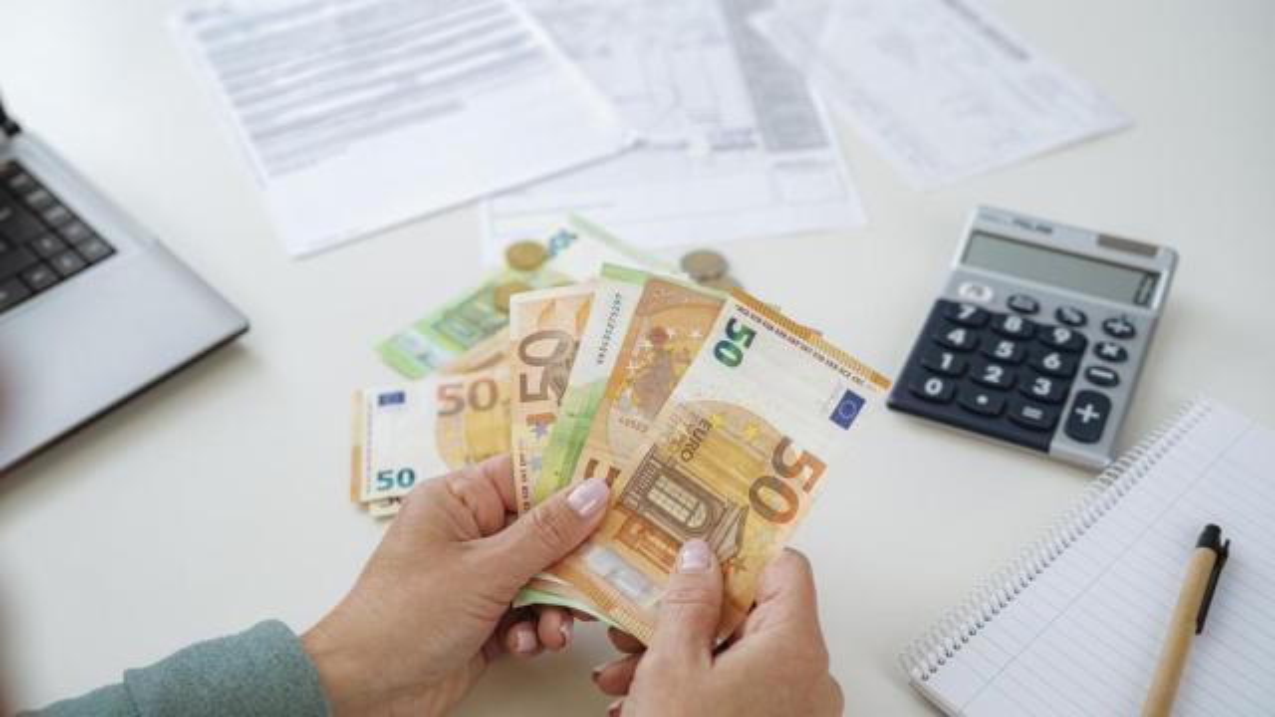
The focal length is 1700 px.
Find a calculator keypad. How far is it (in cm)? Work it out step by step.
Position in the image: (1015, 371)
Opposite edges: (905, 369), (1118, 375)
Size in the image = sqrt((1118 - 905)^2 + (375 - 369)^2) = 213 px
Physical size: about 9.1 cm
Distance = focal length * physical size / size in the image = 1700 * 9.1 / 213 = 72.6 cm
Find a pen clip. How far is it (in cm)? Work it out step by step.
Position in the image: (1212, 584)
Opposite edges: (1196, 634), (1228, 538)
Size in the image = sqrt((1228 - 1196)^2 + (634 - 538)^2) = 101 px
Physical size: about 3.8 cm
Distance = focal length * physical size / size in the image = 1700 * 3.8 / 101 = 64.0 cm
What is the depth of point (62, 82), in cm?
90.1
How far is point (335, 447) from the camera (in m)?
0.719
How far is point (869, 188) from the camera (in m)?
0.830
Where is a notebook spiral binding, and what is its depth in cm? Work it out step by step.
Position in the image: (1046, 548)
Opposite edges: (907, 672), (1206, 405)
Size in the image = sqrt((1206 - 907)^2 + (672 - 405)^2) = 401 px
Physical size: about 15.6 cm
Distance = focal length * physical size / size in the image = 1700 * 15.6 / 401 = 66.1 cm
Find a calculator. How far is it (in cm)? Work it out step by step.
Position in the image: (1038, 335)
Opposite edges: (923, 417), (1166, 247)
Size in the image = sqrt((1166 - 923)^2 + (417 - 247)^2) = 297 px
Physical size: about 12.8 cm
Distance = focal length * physical size / size in the image = 1700 * 12.8 / 297 = 73.3 cm
